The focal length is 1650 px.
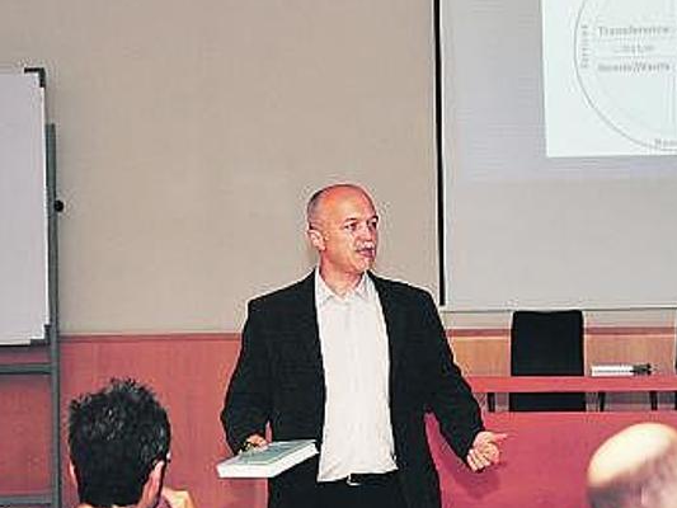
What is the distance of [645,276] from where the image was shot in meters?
7.50

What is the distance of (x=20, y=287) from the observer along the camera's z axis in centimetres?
761

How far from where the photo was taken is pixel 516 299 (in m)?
7.49

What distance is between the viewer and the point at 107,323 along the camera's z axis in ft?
26.2

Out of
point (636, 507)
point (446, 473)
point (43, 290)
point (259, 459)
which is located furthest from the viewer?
point (43, 290)

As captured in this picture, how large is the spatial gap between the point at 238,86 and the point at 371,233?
3.29 metres

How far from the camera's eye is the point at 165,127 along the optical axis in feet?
26.0

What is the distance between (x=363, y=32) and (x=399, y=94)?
34 centimetres

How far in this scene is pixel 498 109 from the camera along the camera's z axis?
7460 millimetres

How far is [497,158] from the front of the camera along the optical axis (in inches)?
293

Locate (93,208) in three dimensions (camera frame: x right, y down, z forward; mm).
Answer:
(-1181, -217, 7965)

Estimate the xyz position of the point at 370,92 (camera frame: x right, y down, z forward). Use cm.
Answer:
(15, -77, 785)

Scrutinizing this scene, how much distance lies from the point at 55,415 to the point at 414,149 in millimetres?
2095

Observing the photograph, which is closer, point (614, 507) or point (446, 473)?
point (614, 507)

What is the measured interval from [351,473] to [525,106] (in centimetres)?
320

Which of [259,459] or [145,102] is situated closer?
[259,459]

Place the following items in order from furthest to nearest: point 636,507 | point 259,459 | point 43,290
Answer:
point 43,290, point 259,459, point 636,507

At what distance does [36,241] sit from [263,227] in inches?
42.3

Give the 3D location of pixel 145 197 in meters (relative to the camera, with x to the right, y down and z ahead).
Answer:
(-0.93, -0.27, 7.96)

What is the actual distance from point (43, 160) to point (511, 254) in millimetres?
2188

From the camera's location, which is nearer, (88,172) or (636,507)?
(636,507)

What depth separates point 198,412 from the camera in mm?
7892

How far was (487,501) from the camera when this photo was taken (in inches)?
252
